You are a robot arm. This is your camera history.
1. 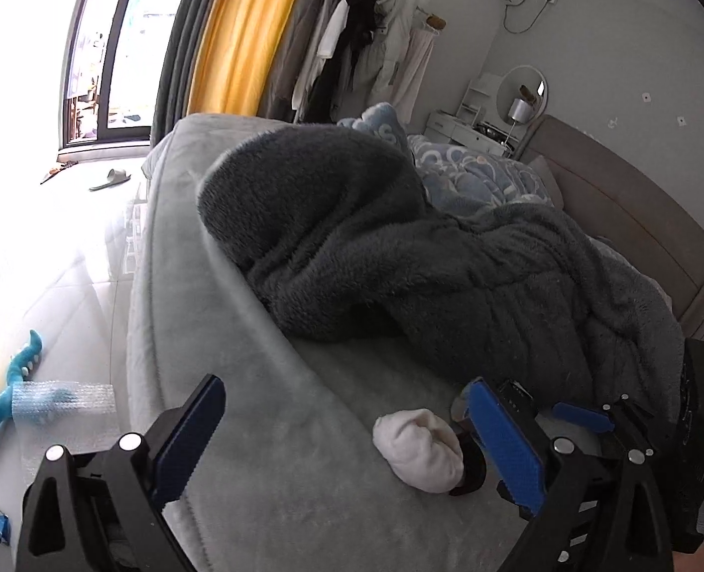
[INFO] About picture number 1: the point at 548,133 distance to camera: 156.8 cm
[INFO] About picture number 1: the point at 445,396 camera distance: 29.4 cm
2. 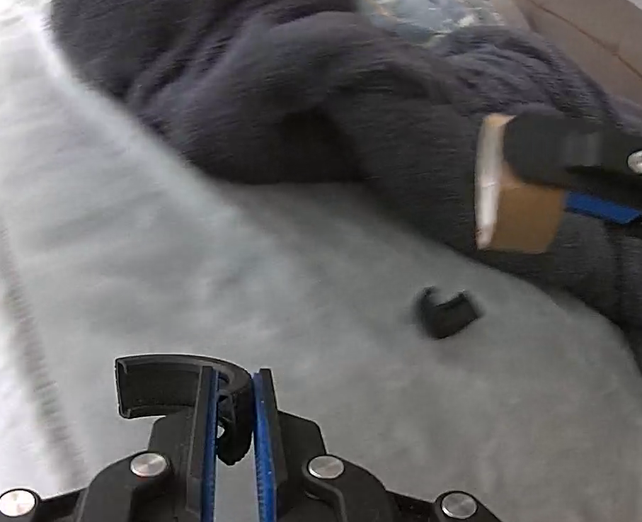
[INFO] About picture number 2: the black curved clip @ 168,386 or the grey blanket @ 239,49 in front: The black curved clip
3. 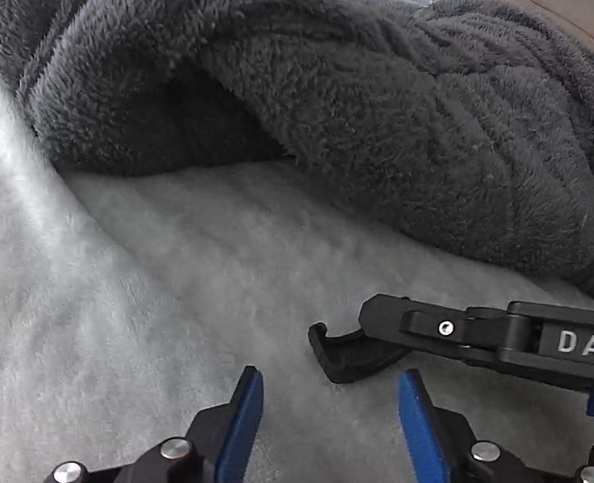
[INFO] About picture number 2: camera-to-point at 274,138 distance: 25.5 cm
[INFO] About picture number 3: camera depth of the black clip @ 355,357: 14.3 cm
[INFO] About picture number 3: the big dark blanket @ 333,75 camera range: 15.2 cm
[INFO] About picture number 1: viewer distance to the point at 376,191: 29.2 cm
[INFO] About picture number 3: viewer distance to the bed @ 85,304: 12.6 cm
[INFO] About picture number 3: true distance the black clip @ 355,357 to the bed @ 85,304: 10.7 cm
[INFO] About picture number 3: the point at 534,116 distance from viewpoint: 23.3 cm
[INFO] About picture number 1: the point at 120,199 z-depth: 107.4 cm
